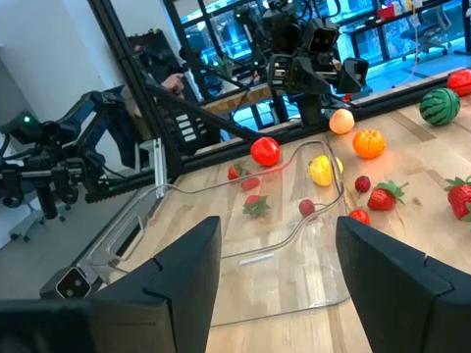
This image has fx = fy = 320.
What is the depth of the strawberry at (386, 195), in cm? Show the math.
Actual size ≈ 4.2 cm
Edges: (371, 195), (403, 195)
Apparent size = 403 - 371 = 32 px
Distance from the camera = focal length * actual size / apparent size = 320 * 4.2 / 32 = 42.0 cm
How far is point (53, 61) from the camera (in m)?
3.438
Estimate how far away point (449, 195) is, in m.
0.344
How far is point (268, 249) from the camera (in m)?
0.399
